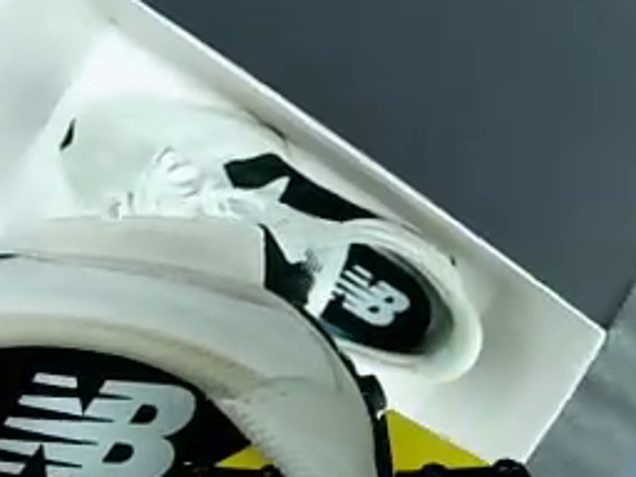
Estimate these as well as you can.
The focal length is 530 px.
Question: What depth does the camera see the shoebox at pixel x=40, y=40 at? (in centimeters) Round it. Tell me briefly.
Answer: About 28 centimeters from the camera.

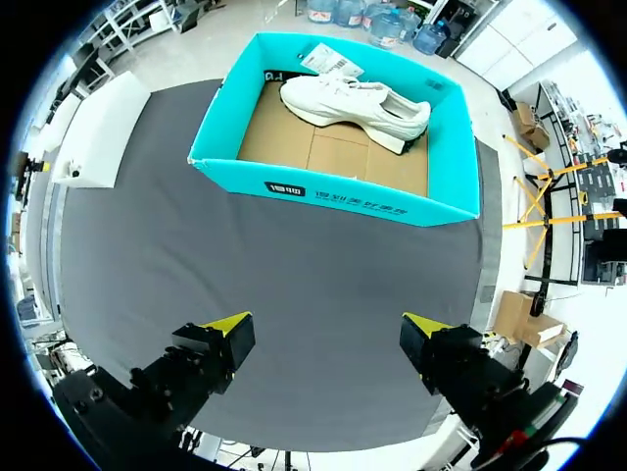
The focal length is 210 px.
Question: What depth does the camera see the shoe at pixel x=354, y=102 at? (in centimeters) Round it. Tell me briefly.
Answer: About 29 centimeters from the camera.

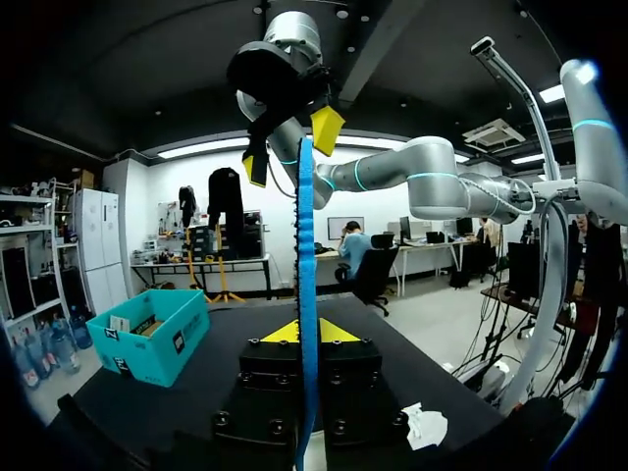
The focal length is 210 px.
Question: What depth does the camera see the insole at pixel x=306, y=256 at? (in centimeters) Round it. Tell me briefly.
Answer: About 7 centimeters from the camera.

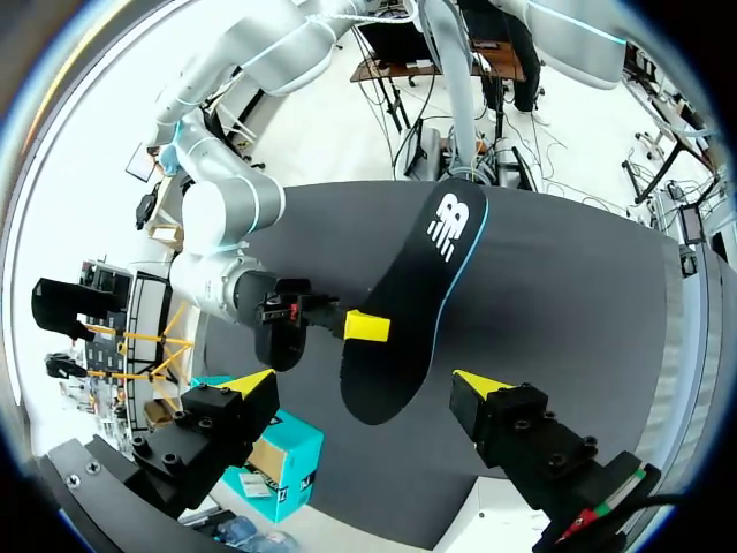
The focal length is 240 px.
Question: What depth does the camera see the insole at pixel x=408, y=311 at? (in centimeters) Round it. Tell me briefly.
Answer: About 22 centimeters from the camera.

